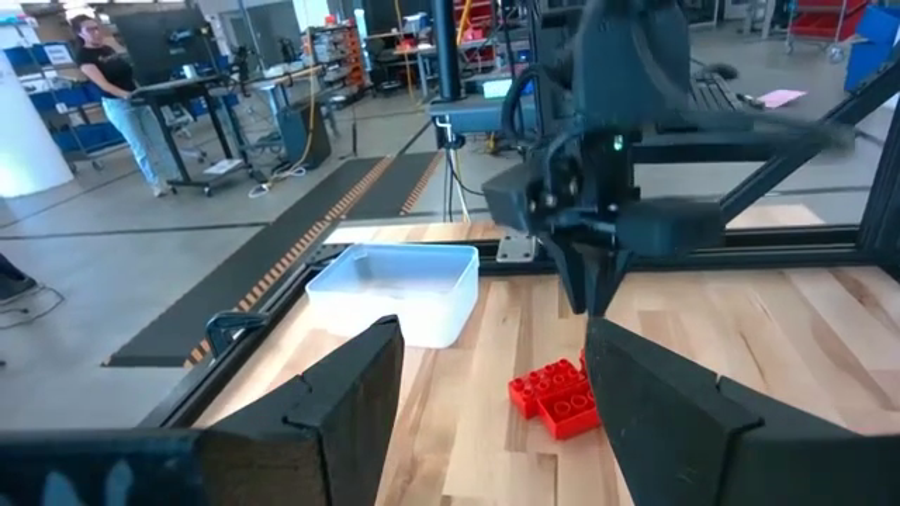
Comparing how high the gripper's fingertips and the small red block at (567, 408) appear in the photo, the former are higher.
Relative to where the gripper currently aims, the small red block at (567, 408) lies 8.4 cm right and 19.5 cm down.
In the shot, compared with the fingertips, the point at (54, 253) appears higher.
